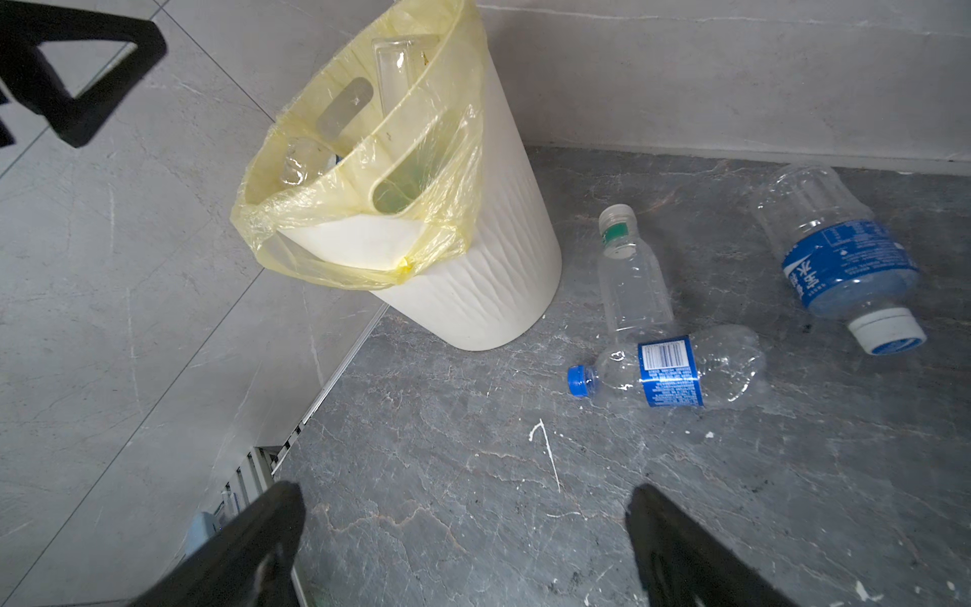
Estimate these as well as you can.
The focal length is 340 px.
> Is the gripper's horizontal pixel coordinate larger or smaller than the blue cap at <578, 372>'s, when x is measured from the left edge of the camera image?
Smaller
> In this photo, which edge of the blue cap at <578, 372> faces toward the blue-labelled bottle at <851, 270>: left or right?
Right
